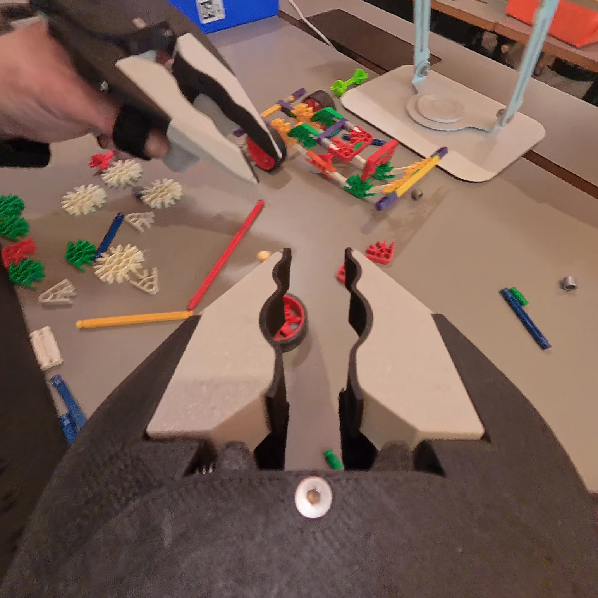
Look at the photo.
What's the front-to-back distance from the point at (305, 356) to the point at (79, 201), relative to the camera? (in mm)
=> approximately 78 mm
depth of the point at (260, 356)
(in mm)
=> approximately 81 mm
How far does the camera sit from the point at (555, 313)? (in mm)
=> approximately 244 mm
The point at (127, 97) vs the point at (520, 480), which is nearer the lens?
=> the point at (520, 480)
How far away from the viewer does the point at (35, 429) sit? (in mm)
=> approximately 207 mm
